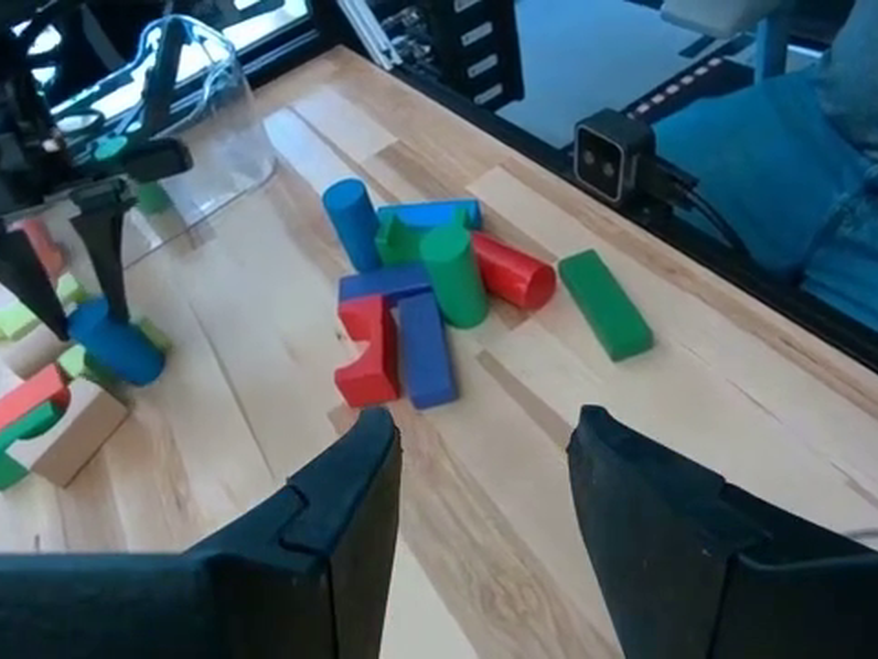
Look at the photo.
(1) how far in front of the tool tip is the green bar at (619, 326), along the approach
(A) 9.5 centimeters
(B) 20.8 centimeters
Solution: B
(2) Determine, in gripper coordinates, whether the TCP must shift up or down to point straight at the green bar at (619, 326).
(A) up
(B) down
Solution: B
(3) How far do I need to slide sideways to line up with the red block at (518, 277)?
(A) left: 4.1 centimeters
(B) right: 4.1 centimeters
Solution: B
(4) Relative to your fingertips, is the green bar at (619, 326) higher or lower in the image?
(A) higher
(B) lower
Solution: A
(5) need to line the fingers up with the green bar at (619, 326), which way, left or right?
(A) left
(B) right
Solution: B
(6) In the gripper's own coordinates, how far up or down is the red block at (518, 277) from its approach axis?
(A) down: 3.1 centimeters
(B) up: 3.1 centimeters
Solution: A
